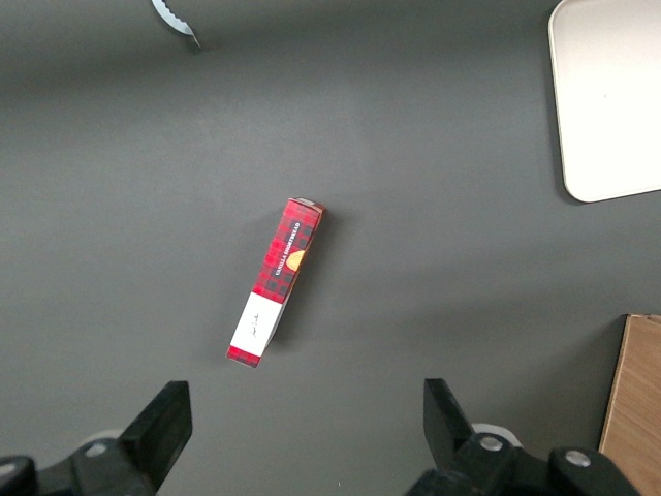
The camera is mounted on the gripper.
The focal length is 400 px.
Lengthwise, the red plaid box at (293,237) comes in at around 227 millimetres.
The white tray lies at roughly 510 millimetres from the camera.
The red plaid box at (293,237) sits 468 millimetres from the camera.
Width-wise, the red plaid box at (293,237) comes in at 43 millimetres.
